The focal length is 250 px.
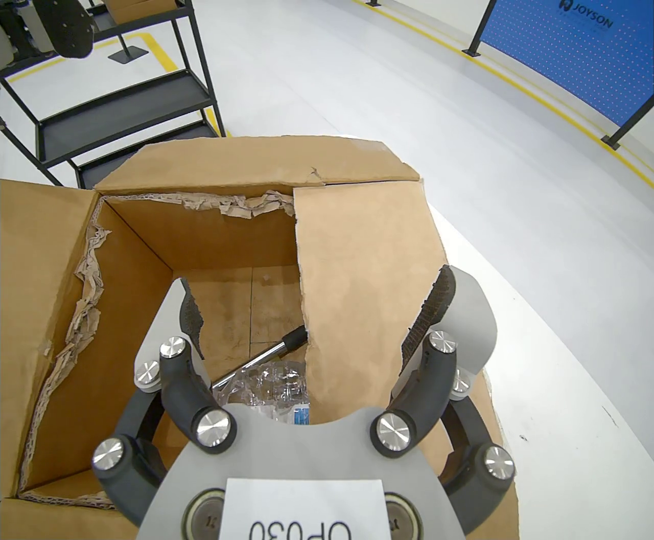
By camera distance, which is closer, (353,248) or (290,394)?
(353,248)

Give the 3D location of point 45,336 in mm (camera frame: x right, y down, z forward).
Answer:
(-180, 49, 165)

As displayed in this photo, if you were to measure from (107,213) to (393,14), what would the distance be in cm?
370.0

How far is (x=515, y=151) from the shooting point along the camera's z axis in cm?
142.1

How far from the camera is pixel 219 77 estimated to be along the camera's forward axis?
66.88 inches

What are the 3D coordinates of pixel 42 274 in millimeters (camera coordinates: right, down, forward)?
(-197, 7, 179)

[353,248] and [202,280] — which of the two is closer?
[353,248]

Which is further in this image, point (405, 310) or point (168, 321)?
point (405, 310)

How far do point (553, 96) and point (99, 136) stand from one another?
10.126ft

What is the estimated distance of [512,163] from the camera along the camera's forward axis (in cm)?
136.4

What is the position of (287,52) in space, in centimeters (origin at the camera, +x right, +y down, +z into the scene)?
(-14.7, -171.7, 190.7)

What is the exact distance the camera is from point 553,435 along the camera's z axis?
0.268 metres

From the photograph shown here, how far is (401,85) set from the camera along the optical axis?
1.740 metres

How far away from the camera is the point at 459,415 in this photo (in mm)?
74

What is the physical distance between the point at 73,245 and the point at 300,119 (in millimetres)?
1600

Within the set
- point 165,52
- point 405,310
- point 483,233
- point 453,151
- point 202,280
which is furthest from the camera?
point 165,52

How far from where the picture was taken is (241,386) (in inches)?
10.84

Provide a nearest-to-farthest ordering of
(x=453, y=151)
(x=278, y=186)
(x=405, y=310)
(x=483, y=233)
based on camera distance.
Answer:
(x=405, y=310) < (x=278, y=186) < (x=483, y=233) < (x=453, y=151)

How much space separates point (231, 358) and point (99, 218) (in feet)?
0.666

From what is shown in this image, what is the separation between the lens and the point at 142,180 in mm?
231

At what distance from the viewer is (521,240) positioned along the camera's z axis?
1117 mm

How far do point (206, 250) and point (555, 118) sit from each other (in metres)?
2.654

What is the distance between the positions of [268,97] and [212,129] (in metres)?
0.559
